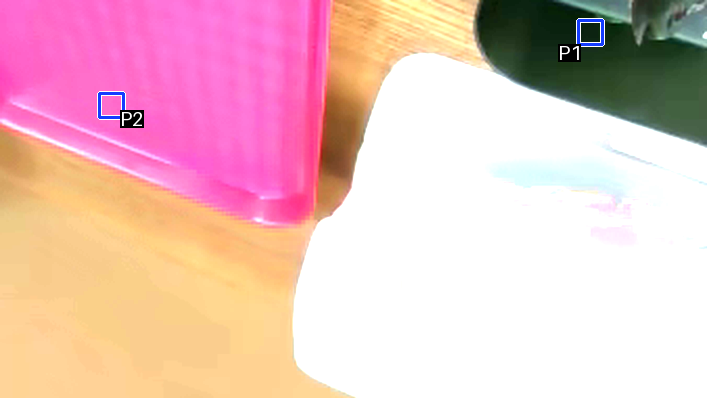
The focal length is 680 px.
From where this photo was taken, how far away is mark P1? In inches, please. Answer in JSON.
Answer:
{"value_in": 10.8}
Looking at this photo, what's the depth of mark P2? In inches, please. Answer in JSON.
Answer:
{"value_in": 18.0}
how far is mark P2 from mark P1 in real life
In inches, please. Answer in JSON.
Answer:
{"value_in": 12.4}
